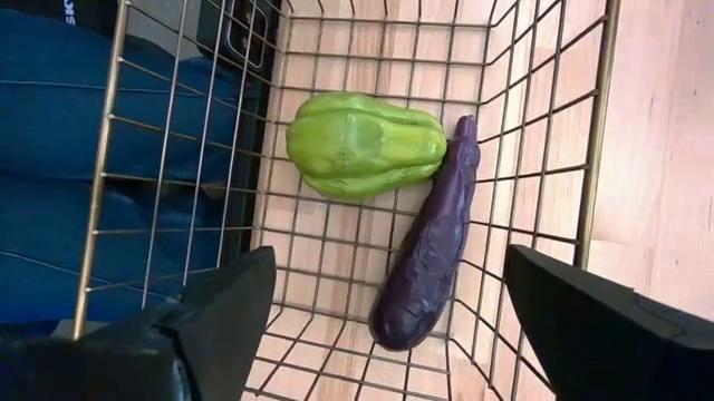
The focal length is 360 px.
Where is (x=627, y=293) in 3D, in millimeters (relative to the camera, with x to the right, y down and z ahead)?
(54, 18, 71)

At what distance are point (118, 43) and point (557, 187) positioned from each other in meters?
0.272

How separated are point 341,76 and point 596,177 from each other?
200 mm

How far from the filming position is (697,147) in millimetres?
233

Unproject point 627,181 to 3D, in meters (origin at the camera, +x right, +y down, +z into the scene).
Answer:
(0.183, -0.013, 0.240)

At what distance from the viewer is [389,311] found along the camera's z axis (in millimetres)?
230

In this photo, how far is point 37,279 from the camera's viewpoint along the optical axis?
0.391 metres

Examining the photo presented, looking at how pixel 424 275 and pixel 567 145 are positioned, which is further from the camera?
pixel 567 145

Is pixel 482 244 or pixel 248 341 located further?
pixel 482 244

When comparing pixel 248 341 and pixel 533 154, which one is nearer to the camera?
pixel 248 341

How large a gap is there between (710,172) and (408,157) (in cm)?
19.6

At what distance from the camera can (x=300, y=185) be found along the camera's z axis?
0.286 metres

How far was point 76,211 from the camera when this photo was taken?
389 mm

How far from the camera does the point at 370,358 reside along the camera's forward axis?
0.269 meters

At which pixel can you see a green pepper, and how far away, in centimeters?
(363,146), 22.0 centimeters

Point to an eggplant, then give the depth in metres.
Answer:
(430,255), 0.227 metres

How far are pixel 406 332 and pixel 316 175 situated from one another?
11.5cm

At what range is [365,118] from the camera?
221 millimetres

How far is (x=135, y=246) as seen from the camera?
36.2 cm
